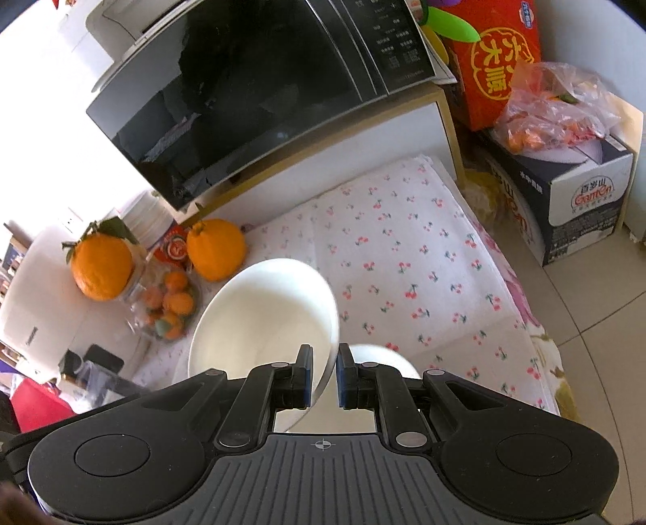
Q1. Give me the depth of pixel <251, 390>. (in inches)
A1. 3.0 inches

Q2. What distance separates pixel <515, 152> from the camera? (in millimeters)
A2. 436 millimeters

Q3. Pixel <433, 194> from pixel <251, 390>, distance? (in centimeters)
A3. 35.9 centimeters

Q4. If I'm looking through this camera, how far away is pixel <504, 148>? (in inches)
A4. 18.4 inches

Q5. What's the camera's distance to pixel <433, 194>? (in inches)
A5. 14.4 inches

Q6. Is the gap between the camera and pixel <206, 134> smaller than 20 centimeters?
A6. nope

